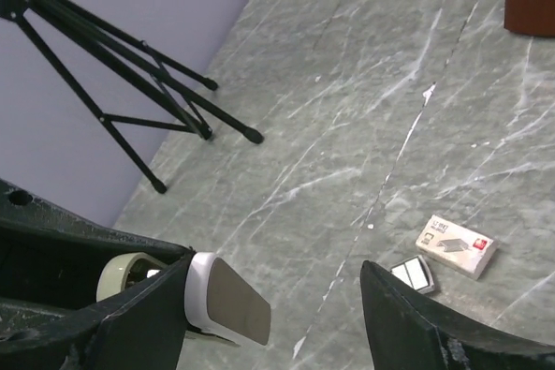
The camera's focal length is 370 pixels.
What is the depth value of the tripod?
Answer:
0.429 metres
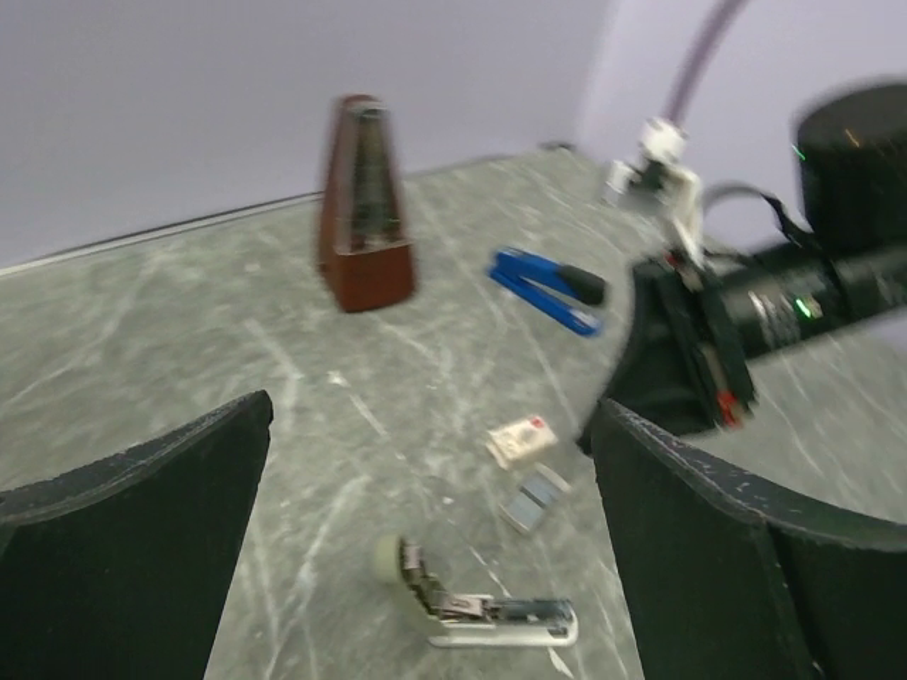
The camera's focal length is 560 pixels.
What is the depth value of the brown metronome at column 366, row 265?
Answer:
0.567 metres
